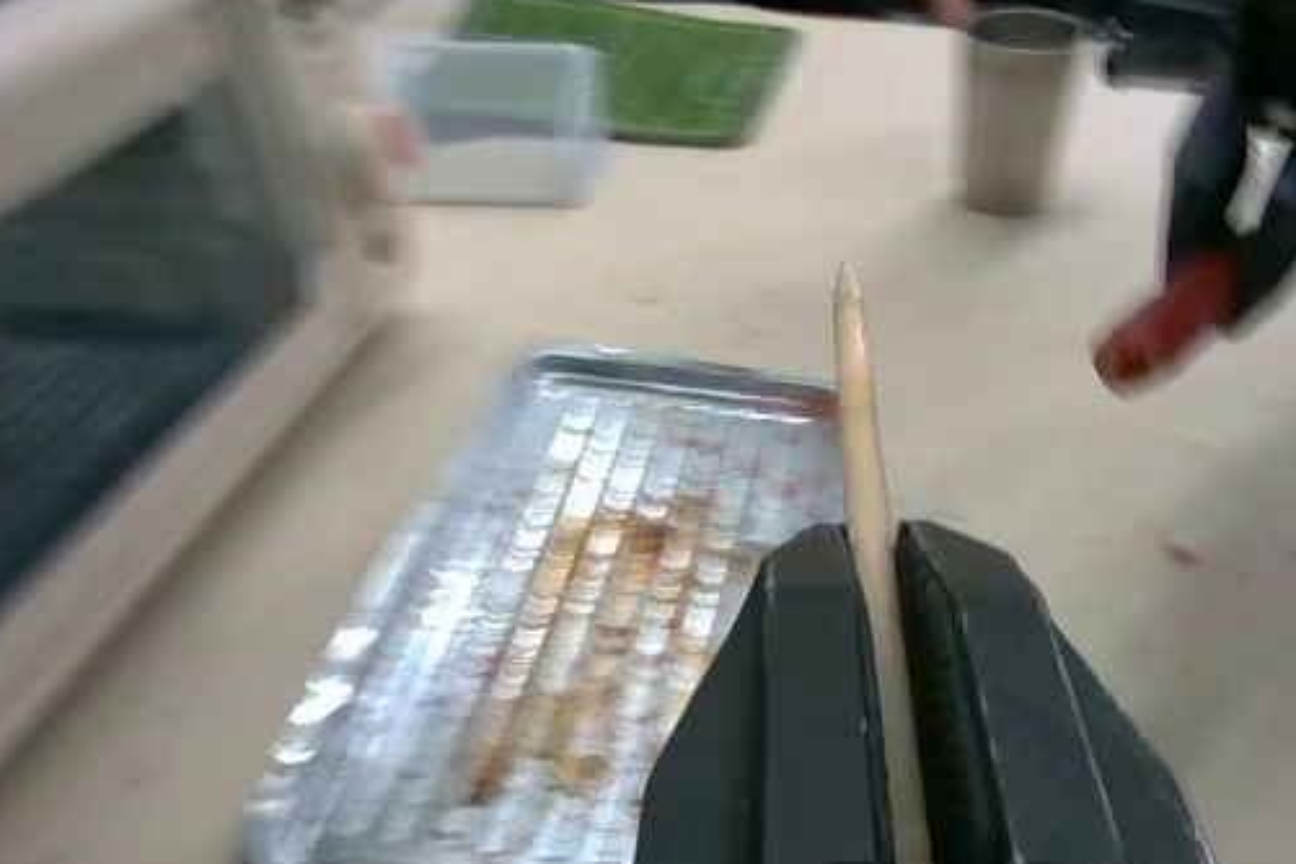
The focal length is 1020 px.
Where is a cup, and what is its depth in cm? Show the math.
Pixel: (1023, 47)
Edge pixels: (988, 210), (1032, 8)
Apparent size = sqrt((1032 - 988)**2 + (210 - 8)**2) = 207 px
Actual size ~ 9.9 cm
Distance from the camera = focal length * actual size / apparent size = 1020 * 9.9 / 207 = 48.8 cm
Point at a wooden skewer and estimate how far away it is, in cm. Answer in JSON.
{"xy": [857, 397], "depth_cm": 13.0}
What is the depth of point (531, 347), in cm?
41.4
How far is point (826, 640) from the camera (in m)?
0.07
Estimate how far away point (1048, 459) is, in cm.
37.4
